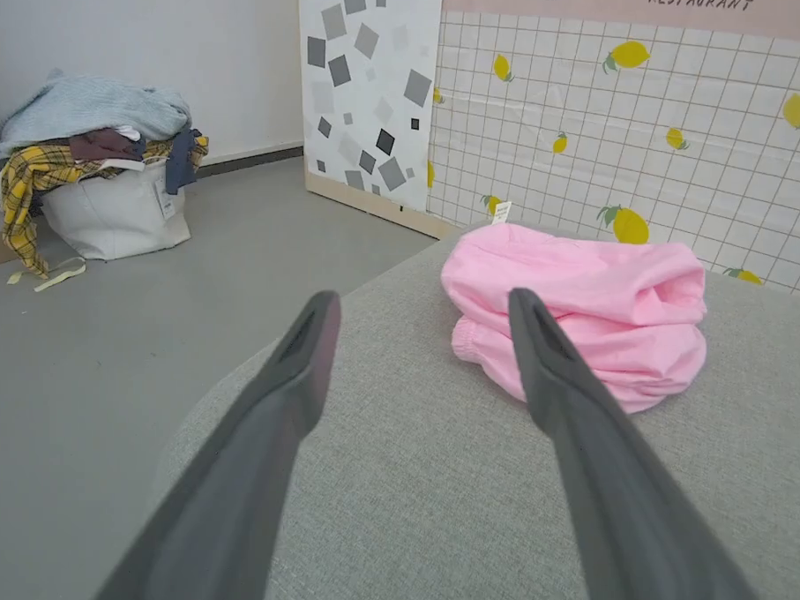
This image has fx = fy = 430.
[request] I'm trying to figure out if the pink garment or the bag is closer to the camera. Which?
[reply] The pink garment
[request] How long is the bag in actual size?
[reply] Approximately 13.9 in
